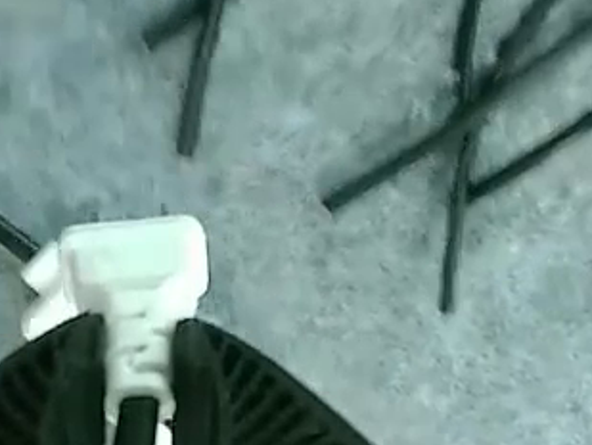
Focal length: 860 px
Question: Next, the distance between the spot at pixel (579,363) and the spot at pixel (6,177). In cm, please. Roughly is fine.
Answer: 15 cm

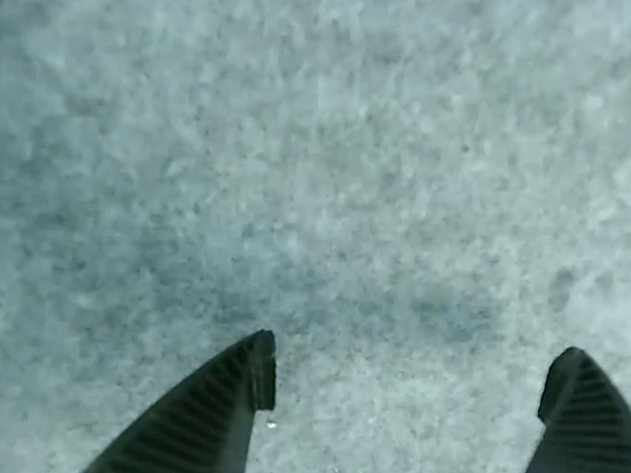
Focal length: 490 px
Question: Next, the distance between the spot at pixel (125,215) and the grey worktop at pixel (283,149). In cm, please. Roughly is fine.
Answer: 4 cm

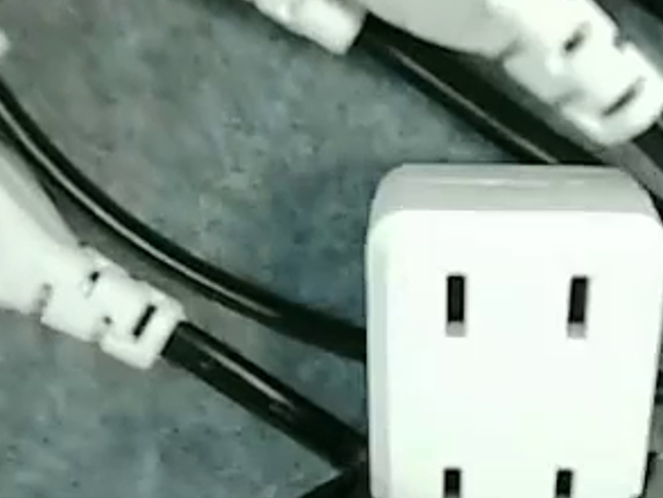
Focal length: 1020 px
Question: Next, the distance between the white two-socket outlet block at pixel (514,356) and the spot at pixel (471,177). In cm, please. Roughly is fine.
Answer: 2 cm

